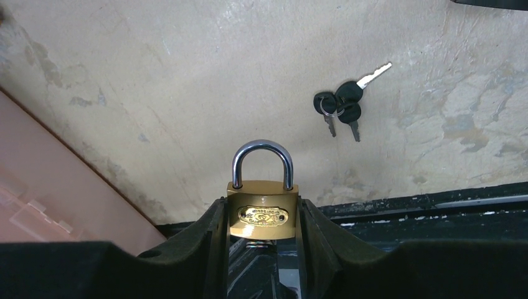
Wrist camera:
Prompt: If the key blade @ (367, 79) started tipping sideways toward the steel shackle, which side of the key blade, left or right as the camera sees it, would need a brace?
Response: left

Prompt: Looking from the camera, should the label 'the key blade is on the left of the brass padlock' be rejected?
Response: yes

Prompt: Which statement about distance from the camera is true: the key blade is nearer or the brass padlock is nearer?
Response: the brass padlock is nearer

